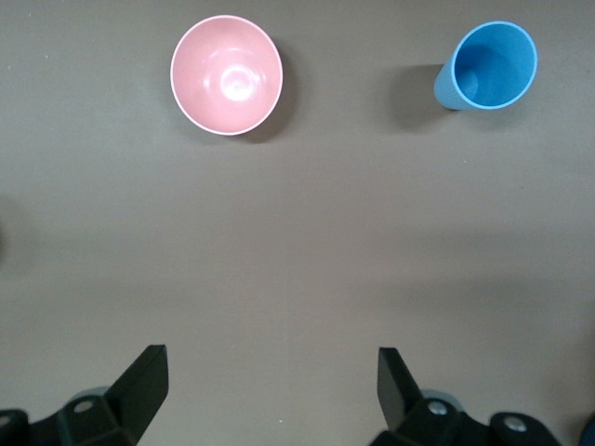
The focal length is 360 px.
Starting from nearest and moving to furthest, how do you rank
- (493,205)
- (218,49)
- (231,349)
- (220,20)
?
(220,20), (218,49), (493,205), (231,349)

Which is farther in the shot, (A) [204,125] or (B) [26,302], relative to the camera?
(B) [26,302]

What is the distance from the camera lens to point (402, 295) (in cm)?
51.1

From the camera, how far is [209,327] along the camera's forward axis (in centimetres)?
54.0

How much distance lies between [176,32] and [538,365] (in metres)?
0.685

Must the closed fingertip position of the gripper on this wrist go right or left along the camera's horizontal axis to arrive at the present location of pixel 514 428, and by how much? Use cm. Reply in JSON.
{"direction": "right", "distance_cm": 6.7}

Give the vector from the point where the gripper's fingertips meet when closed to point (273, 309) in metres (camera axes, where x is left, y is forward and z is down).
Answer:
(0.027, 0.365, 0.066)

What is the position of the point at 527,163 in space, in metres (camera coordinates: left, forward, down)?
(-0.298, 0.467, -0.081)

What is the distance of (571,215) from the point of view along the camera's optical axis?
0.476 metres

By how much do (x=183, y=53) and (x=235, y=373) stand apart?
17.86 inches

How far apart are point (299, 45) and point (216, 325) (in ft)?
1.344

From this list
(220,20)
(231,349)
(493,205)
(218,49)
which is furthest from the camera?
(231,349)

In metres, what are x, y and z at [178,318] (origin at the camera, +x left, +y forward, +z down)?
(0.184, 0.541, 0.142)

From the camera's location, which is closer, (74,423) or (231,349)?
(74,423)

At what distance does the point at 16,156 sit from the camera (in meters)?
0.512

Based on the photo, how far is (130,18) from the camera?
46.8cm

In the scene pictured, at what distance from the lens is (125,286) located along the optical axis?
1.764 feet

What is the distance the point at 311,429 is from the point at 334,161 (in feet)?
1.368

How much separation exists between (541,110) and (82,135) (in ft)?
2.021

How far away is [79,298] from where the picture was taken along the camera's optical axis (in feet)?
1.795

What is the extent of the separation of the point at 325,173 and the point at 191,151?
18.6 centimetres

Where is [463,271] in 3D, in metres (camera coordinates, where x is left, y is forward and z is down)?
(-0.228, 0.499, 0.066)

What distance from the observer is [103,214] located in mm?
520

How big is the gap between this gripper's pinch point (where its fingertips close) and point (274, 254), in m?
0.350

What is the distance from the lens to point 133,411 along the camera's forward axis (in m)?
0.119

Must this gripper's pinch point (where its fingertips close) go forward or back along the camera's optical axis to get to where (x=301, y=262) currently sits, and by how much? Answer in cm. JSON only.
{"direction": "forward", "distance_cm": 34.8}

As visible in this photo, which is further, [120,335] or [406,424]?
[120,335]
